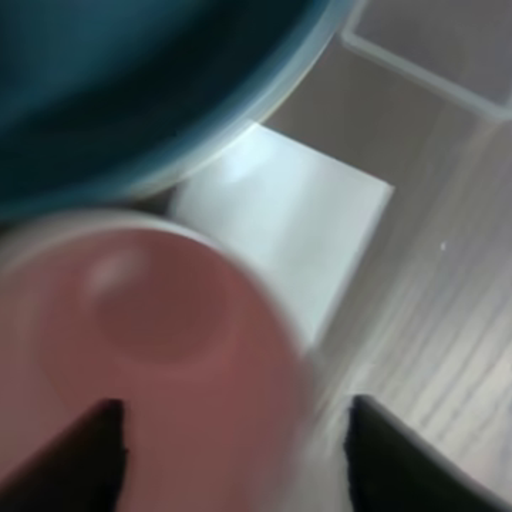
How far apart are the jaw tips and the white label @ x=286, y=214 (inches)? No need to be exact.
4 in.
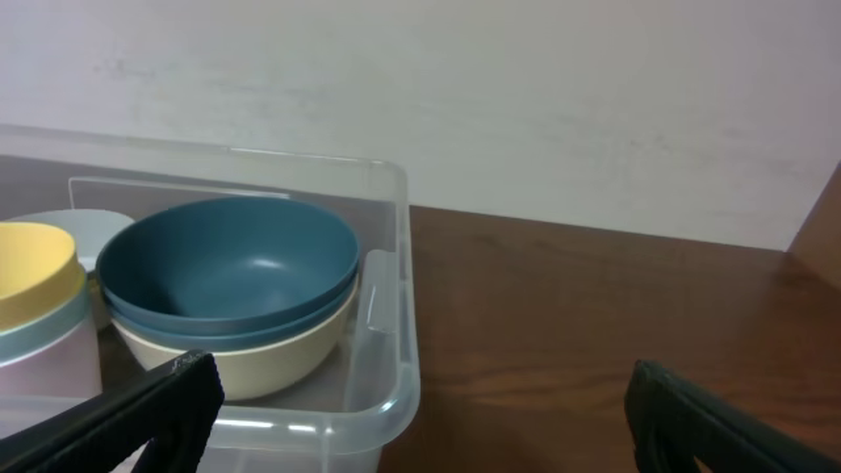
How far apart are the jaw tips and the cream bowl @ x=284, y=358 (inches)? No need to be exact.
7 in.
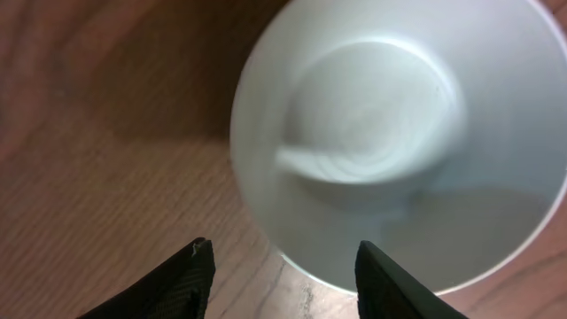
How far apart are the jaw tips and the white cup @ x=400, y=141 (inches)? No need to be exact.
4 in.
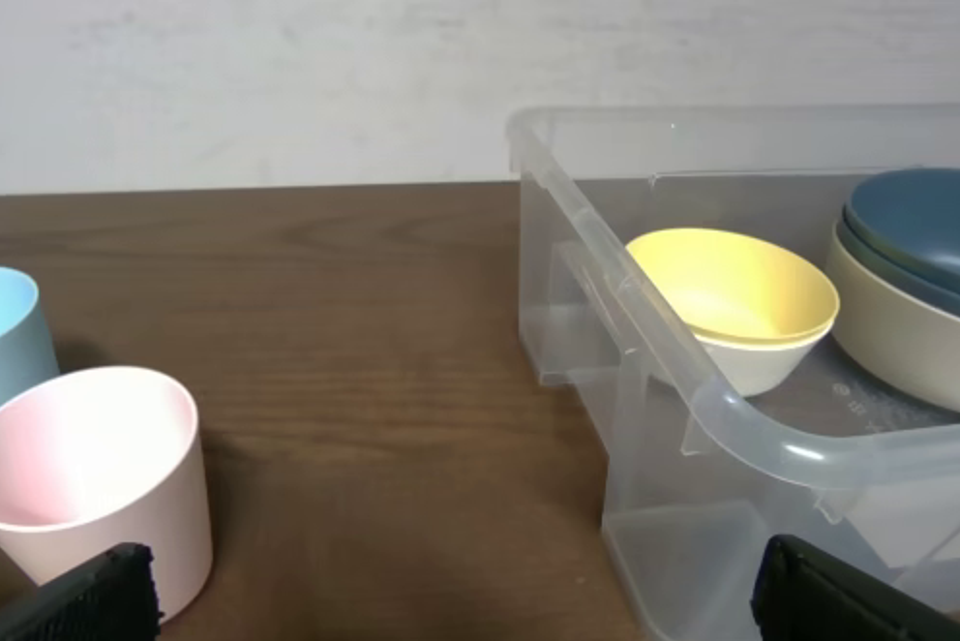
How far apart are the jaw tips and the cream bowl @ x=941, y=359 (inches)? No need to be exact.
14 in.
